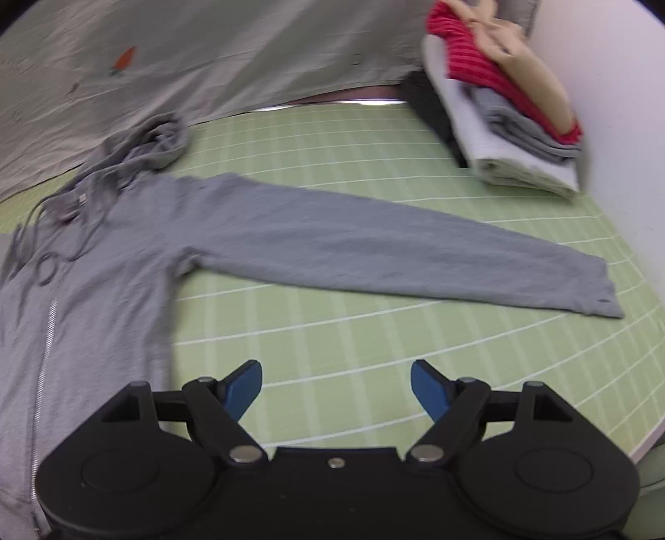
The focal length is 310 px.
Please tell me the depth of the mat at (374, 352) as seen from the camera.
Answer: ~250mm
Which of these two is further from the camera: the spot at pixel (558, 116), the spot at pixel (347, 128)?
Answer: the spot at pixel (347, 128)
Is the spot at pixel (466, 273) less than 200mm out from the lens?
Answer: no
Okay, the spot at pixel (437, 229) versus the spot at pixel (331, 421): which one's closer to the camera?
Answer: the spot at pixel (331, 421)
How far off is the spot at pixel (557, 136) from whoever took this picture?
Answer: ~341mm
